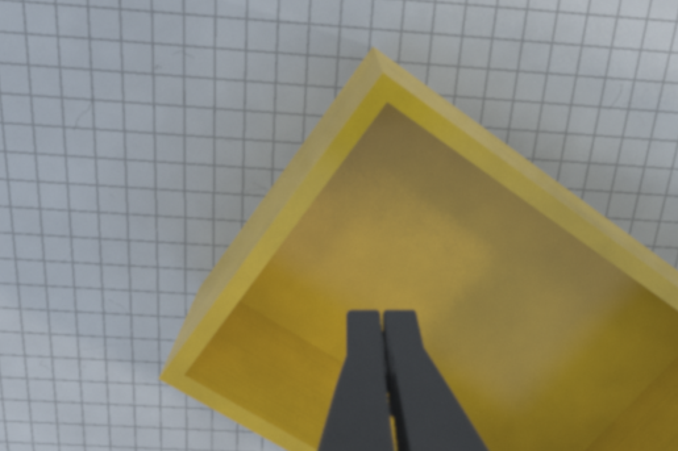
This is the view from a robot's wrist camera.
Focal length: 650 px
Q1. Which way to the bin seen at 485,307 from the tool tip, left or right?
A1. Right.

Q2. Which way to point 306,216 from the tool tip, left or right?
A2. Left.

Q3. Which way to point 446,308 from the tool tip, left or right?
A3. Right.

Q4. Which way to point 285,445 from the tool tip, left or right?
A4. Left.

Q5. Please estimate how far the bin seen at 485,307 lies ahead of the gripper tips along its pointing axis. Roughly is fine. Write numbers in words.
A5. One hundred forty-eight millimetres.

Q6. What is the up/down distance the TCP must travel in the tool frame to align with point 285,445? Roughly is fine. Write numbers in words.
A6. Down: ninety-five millimetres.

